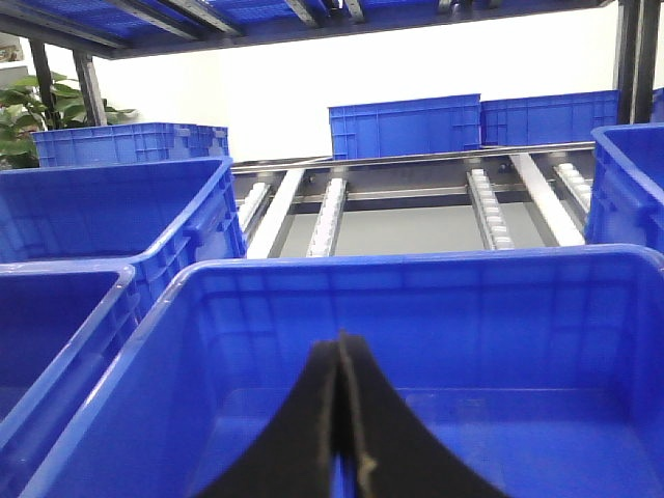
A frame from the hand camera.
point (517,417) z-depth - 47 cm
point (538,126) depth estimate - 155 cm
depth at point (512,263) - 44 cm
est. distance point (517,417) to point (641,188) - 27 cm
